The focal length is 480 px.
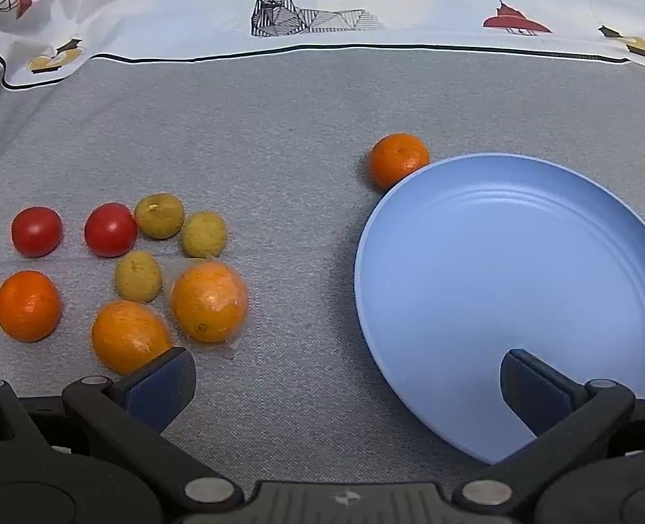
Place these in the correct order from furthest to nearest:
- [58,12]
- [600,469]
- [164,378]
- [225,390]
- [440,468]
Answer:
[58,12], [225,390], [440,468], [164,378], [600,469]

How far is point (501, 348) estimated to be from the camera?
0.228 m

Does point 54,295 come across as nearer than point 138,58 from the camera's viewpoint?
Yes

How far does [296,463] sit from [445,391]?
0.078 m

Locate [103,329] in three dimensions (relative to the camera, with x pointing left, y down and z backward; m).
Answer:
(0.103, 0.032, -0.202)

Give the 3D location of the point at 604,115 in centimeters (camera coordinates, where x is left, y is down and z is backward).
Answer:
(-24.8, -12.8, -34.6)

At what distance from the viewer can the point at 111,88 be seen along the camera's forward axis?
343 mm

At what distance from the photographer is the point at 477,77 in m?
0.368

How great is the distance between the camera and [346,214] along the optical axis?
11.18 inches

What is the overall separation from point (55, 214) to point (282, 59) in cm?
22.7

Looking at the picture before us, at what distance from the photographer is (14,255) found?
254mm

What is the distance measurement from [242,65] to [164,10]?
0.469 feet

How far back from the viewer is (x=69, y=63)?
37.9 centimetres

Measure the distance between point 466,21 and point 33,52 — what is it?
45.0cm

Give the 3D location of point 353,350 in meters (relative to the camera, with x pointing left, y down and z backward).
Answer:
(-0.015, 0.044, -0.232)

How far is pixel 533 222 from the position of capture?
10.73 inches

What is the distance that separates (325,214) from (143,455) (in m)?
0.224

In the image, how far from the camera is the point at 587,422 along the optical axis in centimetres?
7.2

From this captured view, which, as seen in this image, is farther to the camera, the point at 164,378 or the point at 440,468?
the point at 440,468

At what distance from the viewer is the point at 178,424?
0.207 meters

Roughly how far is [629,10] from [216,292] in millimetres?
614

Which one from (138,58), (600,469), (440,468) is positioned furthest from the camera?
(138,58)

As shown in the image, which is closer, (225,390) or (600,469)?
(600,469)
